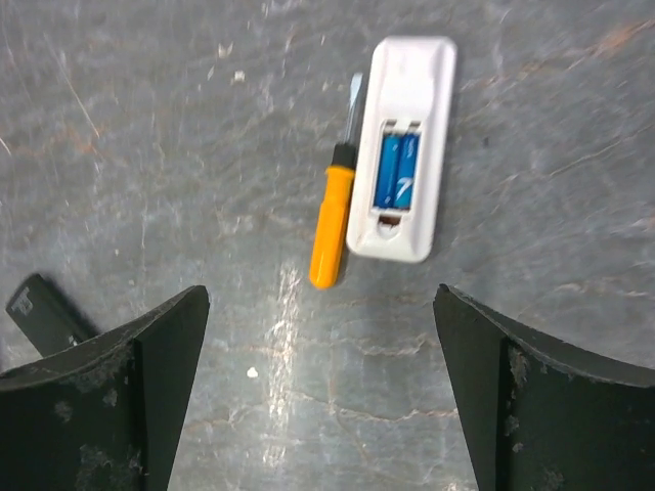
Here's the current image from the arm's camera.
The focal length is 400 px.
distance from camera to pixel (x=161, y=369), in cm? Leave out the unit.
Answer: 10.4
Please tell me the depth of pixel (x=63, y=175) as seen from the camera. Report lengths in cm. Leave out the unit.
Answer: 31.1
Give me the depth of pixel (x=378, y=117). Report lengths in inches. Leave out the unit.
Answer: 9.1
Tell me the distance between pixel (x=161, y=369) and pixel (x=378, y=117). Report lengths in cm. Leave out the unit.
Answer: 18.2
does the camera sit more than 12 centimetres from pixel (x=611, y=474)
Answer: no
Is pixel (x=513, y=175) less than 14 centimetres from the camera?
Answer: no
